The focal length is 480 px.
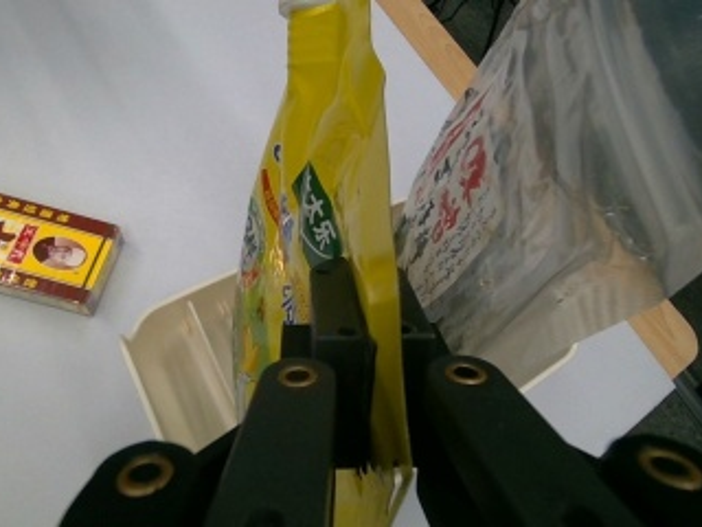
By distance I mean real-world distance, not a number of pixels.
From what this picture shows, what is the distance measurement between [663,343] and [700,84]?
1.363 ft

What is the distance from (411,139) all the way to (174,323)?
0.268 m

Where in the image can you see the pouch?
(314, 198)

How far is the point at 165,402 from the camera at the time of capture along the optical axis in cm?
27.7

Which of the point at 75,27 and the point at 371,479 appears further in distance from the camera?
the point at 75,27

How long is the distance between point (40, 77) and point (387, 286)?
0.410 m

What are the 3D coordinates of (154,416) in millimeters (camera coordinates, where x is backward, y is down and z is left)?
(-225, 75, 96)

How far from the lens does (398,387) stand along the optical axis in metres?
0.076

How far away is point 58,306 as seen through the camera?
0.962 feet

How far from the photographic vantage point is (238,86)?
0.411 metres

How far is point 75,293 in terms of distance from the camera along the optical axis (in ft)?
0.935

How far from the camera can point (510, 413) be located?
0.064 metres

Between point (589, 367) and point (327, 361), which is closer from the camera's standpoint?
point (327, 361)

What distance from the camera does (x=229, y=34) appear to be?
1.414 feet

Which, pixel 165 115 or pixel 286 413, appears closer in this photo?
pixel 286 413

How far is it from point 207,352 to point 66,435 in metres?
0.096

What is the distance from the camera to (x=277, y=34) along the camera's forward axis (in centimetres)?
44.7

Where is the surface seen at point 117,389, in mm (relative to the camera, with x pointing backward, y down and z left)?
(-291, 80, 148)
